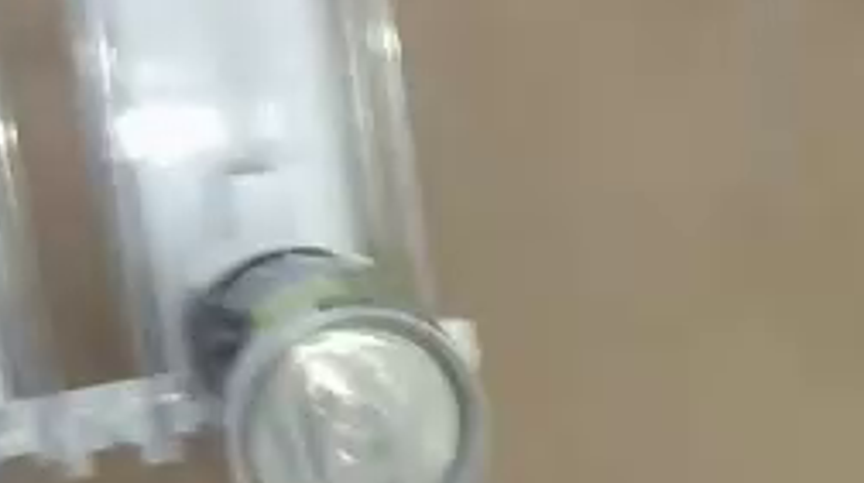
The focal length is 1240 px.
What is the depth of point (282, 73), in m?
0.38
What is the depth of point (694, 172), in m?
0.44
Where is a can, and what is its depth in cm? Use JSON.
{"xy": [354, 405], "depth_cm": 25.1}
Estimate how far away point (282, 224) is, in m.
0.38
